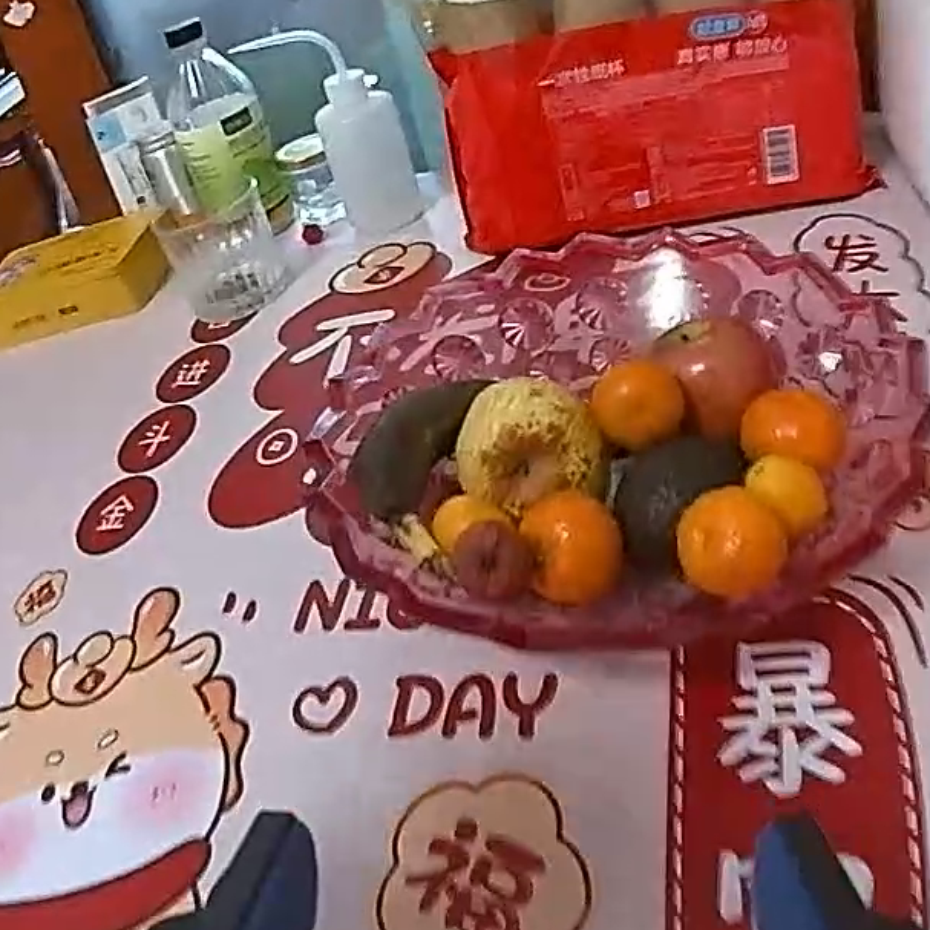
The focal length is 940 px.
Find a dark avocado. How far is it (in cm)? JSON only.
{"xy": [670, 475], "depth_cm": 37.5}
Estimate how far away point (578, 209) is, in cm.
58.7
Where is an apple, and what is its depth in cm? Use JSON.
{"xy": [722, 363], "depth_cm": 40.6}
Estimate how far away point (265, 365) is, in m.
0.592
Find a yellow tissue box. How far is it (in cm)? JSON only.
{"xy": [91, 275], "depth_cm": 66.5}
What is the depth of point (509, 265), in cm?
48.2
